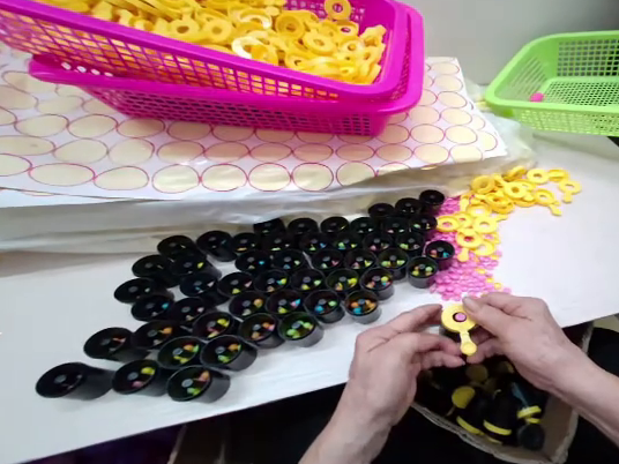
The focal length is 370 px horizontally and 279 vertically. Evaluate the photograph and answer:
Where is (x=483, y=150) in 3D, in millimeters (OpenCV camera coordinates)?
(204, -133, 403)

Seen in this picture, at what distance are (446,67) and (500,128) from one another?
15.7 centimetres

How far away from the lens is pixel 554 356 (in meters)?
0.235

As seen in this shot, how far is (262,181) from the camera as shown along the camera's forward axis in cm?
42.0

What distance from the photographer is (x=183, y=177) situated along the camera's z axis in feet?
1.420

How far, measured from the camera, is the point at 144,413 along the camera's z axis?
1.264ft

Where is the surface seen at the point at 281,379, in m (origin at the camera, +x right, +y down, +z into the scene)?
(-0.018, 0.172, 0.370)

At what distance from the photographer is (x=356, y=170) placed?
40.0cm

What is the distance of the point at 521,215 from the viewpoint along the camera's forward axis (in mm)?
410

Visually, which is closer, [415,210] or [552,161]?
[415,210]

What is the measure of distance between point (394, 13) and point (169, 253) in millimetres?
427

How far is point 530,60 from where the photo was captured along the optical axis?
1.693ft

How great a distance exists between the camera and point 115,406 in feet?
1.290

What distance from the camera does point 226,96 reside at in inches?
14.95

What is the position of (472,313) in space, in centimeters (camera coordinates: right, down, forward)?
(13.6, 9.5, 29.9)

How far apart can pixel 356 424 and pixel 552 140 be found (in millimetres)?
527

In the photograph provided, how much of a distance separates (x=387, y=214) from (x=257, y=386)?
9.51 inches

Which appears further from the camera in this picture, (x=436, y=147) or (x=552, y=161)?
(x=552, y=161)

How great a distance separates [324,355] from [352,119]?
307mm

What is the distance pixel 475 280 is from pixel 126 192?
14.21 inches
